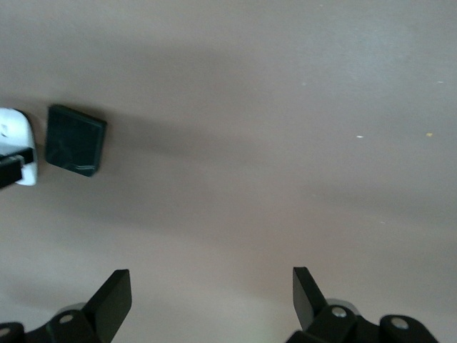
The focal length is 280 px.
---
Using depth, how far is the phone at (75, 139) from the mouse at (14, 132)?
About 89 mm.
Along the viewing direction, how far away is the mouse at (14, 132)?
About 373 mm.
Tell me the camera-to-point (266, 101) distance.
About 339 mm.
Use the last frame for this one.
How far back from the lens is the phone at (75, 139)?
About 366 mm.
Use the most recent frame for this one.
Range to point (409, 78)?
About 314 mm.
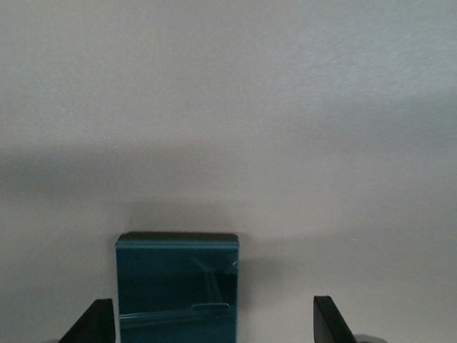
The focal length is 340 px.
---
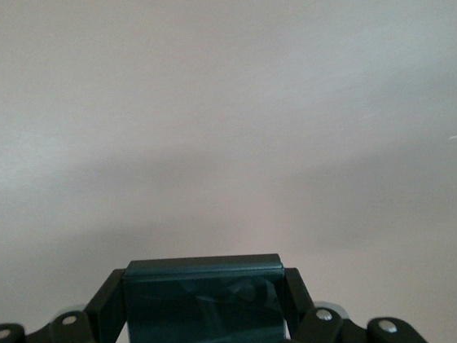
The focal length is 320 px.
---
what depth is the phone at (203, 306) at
About 136 mm.
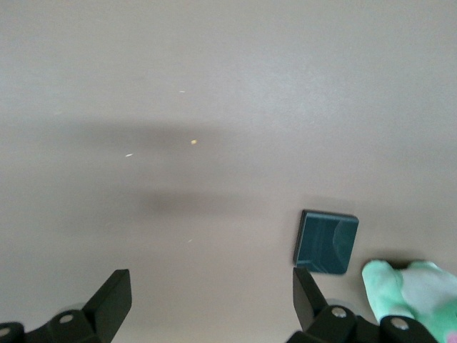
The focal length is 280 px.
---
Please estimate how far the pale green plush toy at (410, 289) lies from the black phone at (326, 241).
About 103 mm.
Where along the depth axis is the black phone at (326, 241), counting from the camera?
About 365 mm.
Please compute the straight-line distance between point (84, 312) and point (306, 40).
About 333 mm.
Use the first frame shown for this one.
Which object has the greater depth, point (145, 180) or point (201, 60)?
Point (145, 180).
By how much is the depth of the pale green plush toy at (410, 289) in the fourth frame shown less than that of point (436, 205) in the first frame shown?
65 mm.
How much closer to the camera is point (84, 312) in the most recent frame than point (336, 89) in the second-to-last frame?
211 mm.
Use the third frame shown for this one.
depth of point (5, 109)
About 322 mm.
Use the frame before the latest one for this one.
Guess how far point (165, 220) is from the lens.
About 346 mm.
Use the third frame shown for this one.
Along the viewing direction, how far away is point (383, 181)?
About 341 mm.
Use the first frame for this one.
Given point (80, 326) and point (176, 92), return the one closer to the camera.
Point (80, 326).
